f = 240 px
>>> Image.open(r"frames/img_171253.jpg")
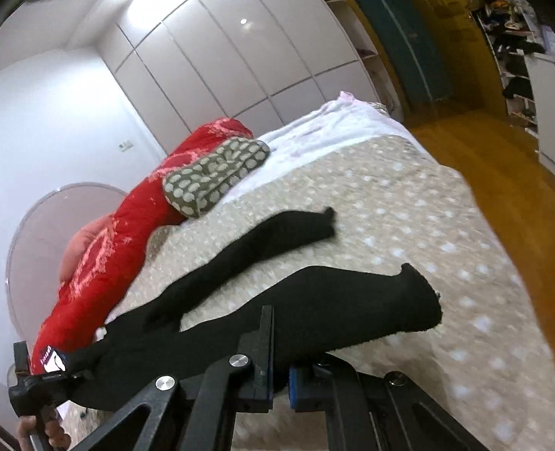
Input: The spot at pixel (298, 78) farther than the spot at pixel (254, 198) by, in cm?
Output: 110.9
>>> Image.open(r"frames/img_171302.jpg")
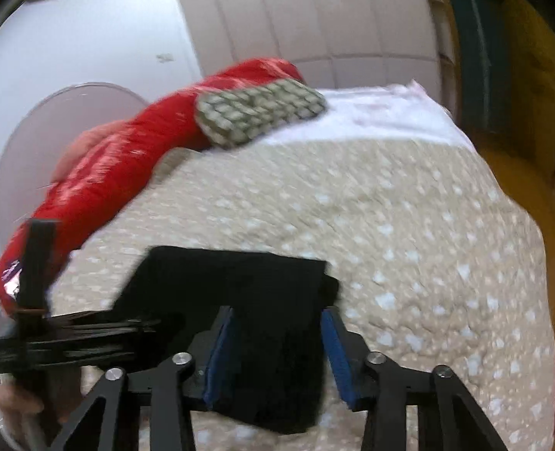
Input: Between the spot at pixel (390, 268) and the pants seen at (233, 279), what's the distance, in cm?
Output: 15.0
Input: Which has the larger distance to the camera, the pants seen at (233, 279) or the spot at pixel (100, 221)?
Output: spot at pixel (100, 221)
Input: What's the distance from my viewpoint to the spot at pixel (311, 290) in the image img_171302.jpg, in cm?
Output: 16.4
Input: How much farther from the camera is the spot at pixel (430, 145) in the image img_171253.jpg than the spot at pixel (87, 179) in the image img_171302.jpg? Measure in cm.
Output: 100.6
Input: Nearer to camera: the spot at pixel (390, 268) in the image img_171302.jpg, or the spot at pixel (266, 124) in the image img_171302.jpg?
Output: spot at pixel (390, 268) in the image img_171302.jpg
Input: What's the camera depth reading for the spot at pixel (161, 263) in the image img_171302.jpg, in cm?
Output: 21.8
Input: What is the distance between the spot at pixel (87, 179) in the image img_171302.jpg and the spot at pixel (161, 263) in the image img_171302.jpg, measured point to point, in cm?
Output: 49.8
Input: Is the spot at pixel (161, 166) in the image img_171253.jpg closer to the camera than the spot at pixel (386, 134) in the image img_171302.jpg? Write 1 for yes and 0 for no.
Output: 0
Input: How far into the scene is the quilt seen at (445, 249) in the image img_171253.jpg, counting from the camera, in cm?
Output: 19.8
